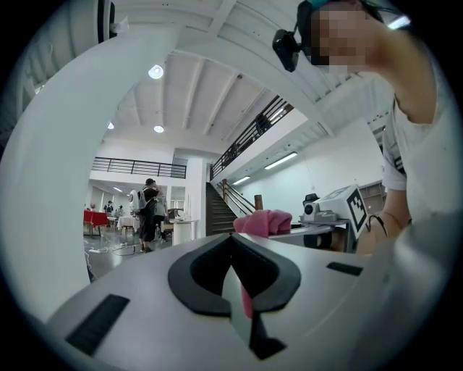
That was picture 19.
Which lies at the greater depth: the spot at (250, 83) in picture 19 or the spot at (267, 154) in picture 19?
It's the spot at (250, 83) in picture 19.

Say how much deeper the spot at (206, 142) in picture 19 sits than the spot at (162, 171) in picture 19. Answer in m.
By about 1.58 m.

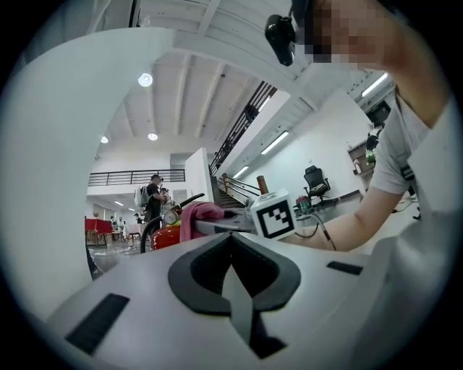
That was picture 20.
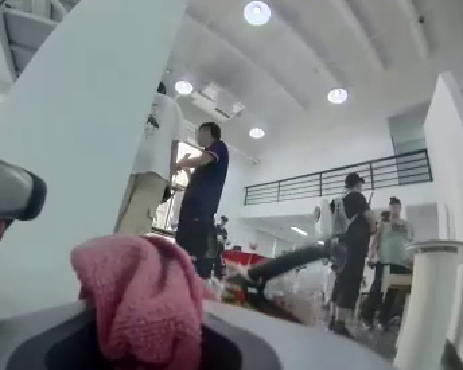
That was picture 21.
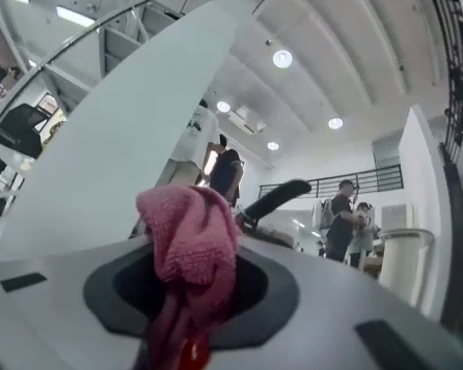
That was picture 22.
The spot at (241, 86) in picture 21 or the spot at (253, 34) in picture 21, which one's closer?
the spot at (253, 34) in picture 21

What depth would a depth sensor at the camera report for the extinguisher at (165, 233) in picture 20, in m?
Estimated at 0.20 m.

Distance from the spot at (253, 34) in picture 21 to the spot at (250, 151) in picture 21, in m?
4.27 m or so.

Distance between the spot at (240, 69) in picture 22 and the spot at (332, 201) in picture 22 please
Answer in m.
4.93 m or so.

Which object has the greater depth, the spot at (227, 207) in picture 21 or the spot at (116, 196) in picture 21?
It would be the spot at (227, 207) in picture 21.

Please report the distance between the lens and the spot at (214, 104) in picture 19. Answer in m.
Around 4.77 m.

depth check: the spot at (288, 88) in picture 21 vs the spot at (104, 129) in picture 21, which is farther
I'd go with the spot at (288, 88) in picture 21.

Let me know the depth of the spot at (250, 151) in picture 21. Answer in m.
About 8.17 m.

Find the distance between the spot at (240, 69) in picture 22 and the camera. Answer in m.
About 4.50 m from the camera.

